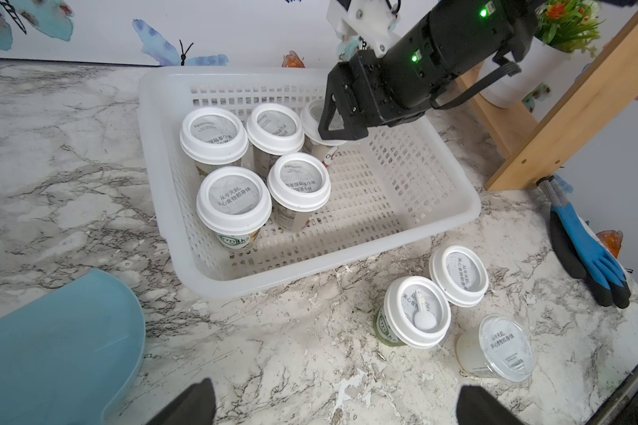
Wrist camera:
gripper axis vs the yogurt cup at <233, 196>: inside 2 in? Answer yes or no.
No.
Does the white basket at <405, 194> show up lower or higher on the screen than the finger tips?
Higher.
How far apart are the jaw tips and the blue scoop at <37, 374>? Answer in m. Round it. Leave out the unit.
0.29
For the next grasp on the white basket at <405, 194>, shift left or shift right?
right
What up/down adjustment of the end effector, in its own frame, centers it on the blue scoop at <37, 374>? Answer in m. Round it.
0.11 down
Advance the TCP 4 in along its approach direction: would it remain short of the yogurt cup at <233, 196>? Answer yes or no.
Yes.
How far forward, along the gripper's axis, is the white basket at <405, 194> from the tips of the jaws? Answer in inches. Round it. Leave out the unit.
13
